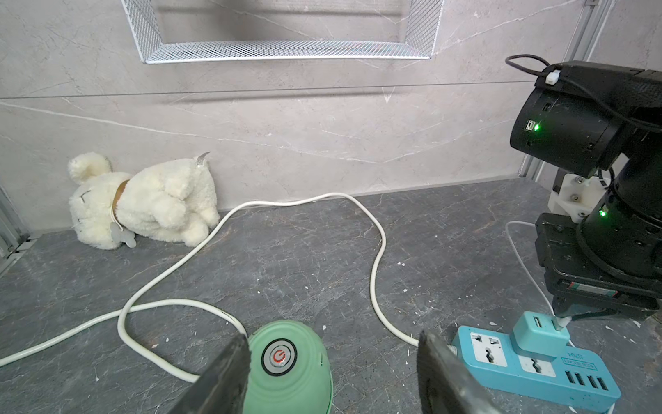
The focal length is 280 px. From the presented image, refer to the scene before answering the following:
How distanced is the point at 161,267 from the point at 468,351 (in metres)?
0.466

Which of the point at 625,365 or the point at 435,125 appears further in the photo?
the point at 435,125

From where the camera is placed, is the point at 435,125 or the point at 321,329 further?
the point at 435,125

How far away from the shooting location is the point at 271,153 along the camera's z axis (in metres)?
0.590

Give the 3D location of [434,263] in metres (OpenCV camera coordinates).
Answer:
(0.182, 0.090, 0.483)

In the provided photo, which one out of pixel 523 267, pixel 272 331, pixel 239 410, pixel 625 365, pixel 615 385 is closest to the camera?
pixel 239 410

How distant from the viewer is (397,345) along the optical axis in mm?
365

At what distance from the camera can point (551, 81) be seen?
0.652 feet

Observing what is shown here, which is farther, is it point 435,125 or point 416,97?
point 435,125

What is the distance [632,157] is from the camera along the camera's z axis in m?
0.181

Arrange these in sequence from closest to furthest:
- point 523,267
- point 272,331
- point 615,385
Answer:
point 272,331, point 615,385, point 523,267

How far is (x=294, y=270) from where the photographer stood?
464mm

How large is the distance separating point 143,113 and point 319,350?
50.3cm

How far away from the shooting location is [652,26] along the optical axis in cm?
51.8

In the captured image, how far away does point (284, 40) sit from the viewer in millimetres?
493

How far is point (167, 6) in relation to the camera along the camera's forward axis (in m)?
0.430

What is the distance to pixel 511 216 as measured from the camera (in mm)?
597

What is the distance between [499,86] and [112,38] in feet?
2.566

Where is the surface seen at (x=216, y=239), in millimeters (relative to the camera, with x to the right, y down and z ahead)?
(-215, 55, 522)

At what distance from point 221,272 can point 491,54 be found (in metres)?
0.699

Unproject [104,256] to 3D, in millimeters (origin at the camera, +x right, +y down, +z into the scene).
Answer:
(-390, 78, 484)

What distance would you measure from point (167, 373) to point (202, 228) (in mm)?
232

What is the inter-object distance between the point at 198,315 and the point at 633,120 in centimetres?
48.0
